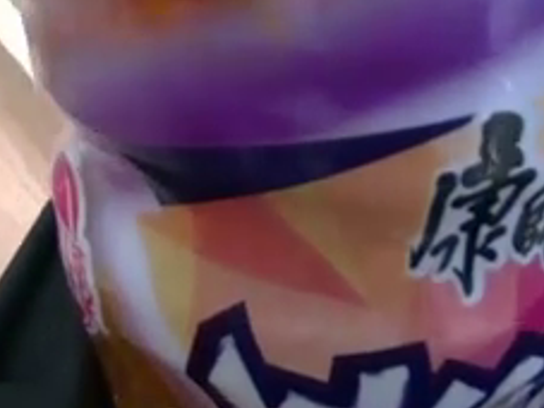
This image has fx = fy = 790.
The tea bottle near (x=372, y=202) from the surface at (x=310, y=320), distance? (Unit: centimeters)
1.2 cm
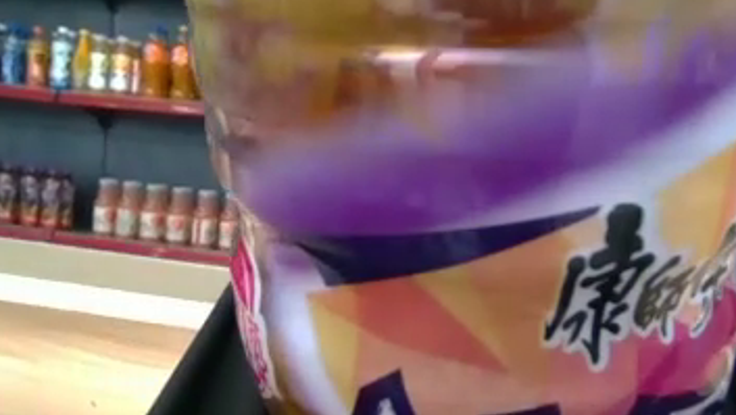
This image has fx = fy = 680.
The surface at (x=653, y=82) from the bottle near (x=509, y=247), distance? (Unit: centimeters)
1.8 cm
